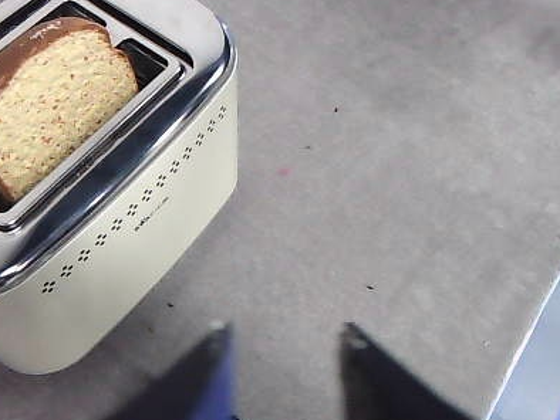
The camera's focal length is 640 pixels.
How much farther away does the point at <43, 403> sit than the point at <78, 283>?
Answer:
8.3 centimeters behind.
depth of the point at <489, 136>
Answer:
It's roughly 62.1 centimeters from the lens.
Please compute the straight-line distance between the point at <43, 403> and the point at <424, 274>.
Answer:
~31.9 centimeters
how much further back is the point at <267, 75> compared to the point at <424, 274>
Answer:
Looks like 9.9 centimeters.
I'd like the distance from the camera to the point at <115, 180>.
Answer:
It's roughly 37.5 centimeters from the lens.
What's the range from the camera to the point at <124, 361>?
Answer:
It's 50.2 centimeters away.
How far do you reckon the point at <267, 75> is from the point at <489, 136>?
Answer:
Looks like 22.5 centimeters.
